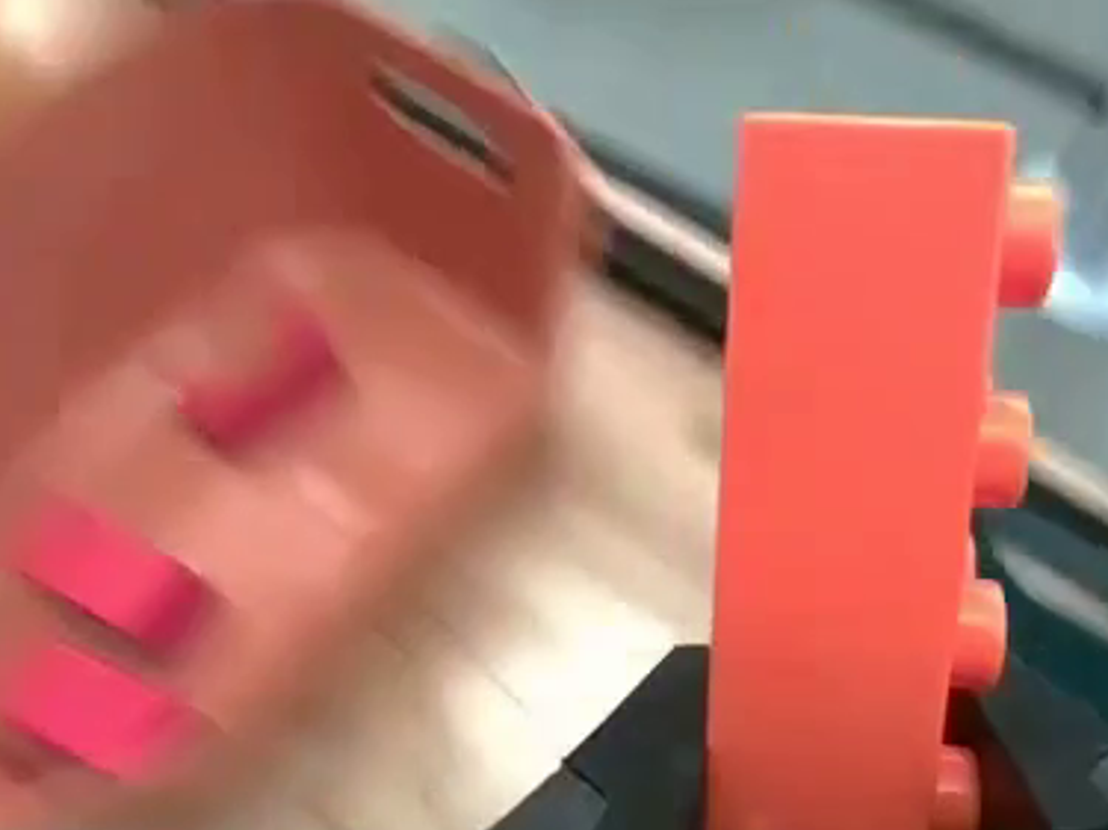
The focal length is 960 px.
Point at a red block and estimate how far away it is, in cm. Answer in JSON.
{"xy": [93, 562], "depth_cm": 33.0}
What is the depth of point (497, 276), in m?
0.384
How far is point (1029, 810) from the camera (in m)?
0.068
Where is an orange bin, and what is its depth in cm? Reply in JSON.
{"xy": [137, 391], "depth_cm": 39.0}
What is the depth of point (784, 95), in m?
1.648
